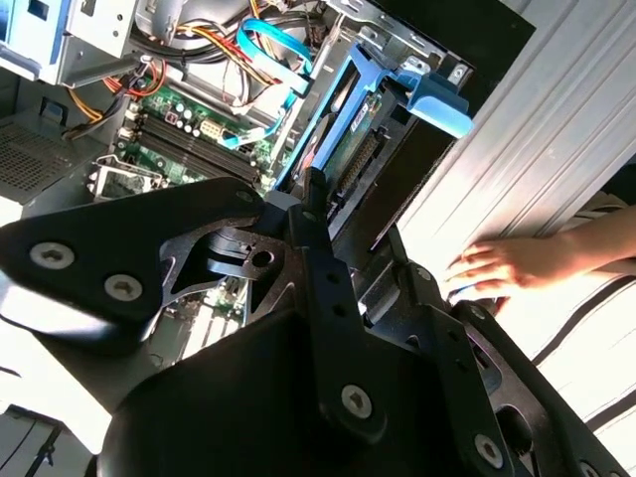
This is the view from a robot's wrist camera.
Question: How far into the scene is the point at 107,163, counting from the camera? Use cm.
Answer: 42.0 cm

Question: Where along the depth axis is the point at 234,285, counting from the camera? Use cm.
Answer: 50.9 cm

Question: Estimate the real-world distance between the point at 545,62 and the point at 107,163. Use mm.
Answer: 471 mm

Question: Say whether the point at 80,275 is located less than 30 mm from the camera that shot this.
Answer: no

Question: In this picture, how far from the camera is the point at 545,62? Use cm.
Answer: 40.1 cm

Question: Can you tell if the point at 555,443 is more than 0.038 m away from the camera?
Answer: yes

